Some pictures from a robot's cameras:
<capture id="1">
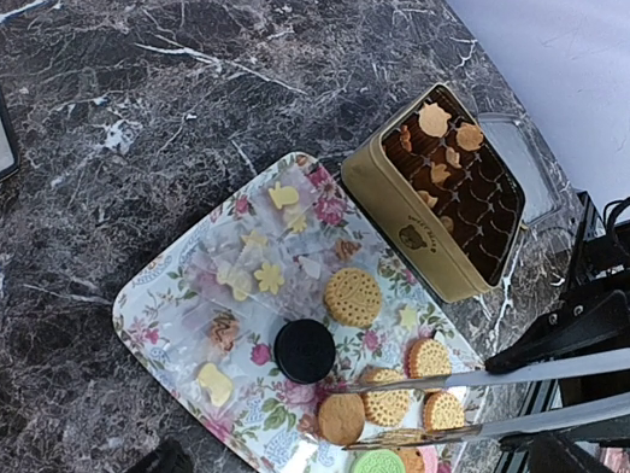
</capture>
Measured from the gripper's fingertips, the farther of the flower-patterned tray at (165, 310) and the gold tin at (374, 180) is the gold tin.
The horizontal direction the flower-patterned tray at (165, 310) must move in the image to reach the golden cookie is right.
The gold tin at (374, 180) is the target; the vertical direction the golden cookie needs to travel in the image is up.
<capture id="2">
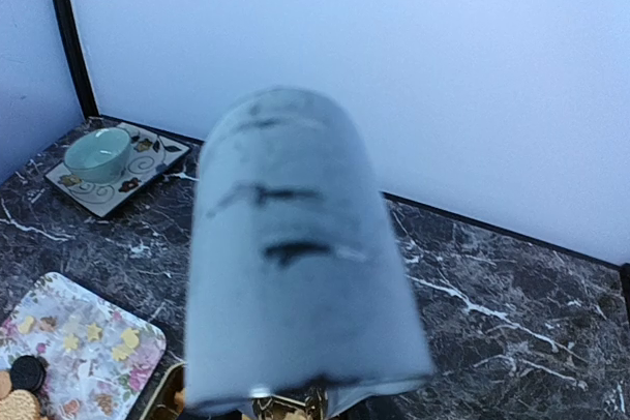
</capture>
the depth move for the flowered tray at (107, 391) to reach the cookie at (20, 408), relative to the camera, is farther
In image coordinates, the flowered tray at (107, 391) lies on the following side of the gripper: left.
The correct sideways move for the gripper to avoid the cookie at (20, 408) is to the right.
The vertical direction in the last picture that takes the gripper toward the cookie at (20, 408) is down.
